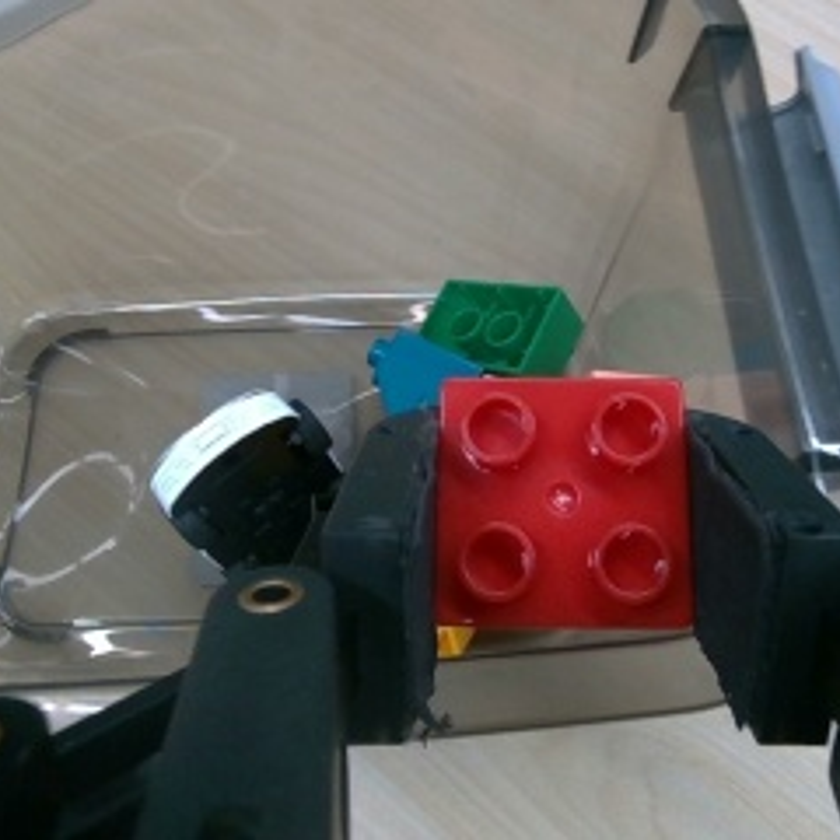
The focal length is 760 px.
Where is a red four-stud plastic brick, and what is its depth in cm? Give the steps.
Position in the image: (561, 512)
Endpoints: (560, 380), (564, 628)
Apparent size = √((564 − 560)² + (628 − 380)²) = 248 px
True size ≈ 3.2 cm
Distance from the camera = focal length × true size ÷ apparent size = 760 × 3.2 ÷ 248 = 9.8 cm
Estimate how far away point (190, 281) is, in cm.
27.2
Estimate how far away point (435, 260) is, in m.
0.28
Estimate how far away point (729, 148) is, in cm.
14.5
